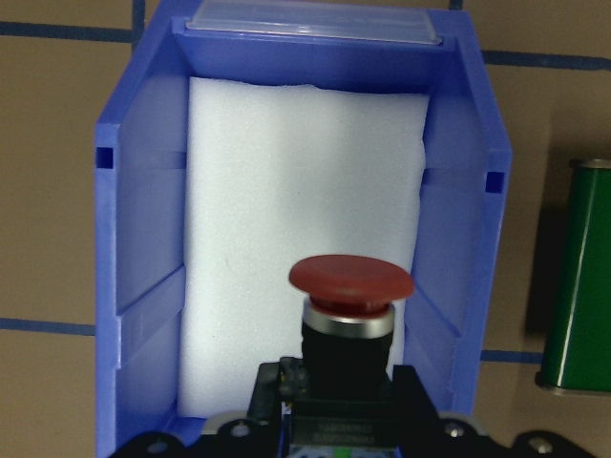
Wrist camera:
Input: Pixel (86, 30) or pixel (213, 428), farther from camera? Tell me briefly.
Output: Of pixel (86, 30) and pixel (213, 428), the one with the larger depth is pixel (86, 30).
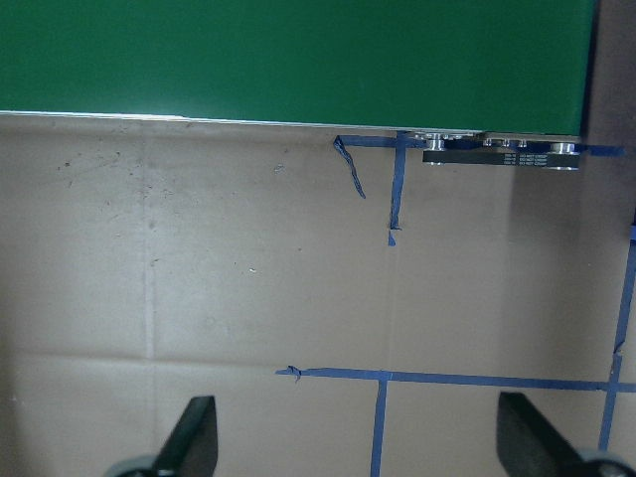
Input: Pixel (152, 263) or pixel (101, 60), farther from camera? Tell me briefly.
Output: Of pixel (152, 263) and pixel (101, 60), the one with the larger depth is pixel (152, 263).
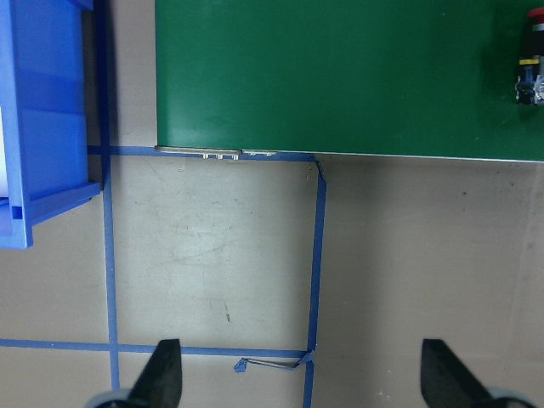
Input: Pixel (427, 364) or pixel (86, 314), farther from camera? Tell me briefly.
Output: Of pixel (427, 364) and pixel (86, 314), the one with the larger depth is pixel (86, 314).
